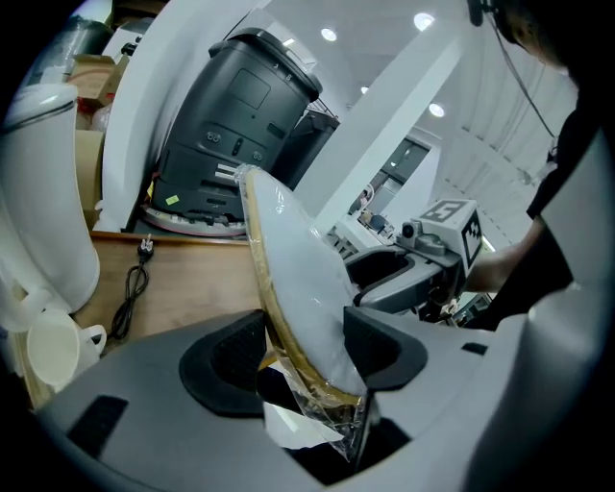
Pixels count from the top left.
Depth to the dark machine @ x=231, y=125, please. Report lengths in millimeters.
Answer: 471 millimeters
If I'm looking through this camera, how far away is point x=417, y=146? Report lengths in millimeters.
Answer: 4444 millimeters
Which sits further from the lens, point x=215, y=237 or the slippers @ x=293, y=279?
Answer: point x=215, y=237
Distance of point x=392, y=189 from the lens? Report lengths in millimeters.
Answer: 5200 millimeters
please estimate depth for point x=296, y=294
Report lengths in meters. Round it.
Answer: 0.09 meters
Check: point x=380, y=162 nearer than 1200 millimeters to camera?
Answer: yes
